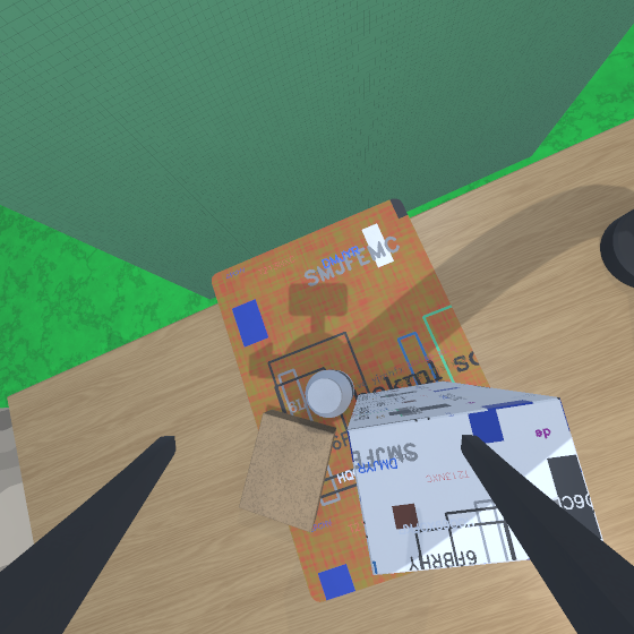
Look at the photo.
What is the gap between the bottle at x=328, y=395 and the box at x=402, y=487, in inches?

0.2 inches.

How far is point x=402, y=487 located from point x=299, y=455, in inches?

8.3 inches.

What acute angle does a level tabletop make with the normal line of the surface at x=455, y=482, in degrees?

90 deg.

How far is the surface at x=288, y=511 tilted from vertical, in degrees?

90 deg.

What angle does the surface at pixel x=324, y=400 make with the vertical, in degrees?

90 deg.

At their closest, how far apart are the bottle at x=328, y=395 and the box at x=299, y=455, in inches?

0.7 inches.

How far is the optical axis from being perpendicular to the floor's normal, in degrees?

77 deg.

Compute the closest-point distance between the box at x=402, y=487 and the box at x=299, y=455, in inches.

1.2 inches.

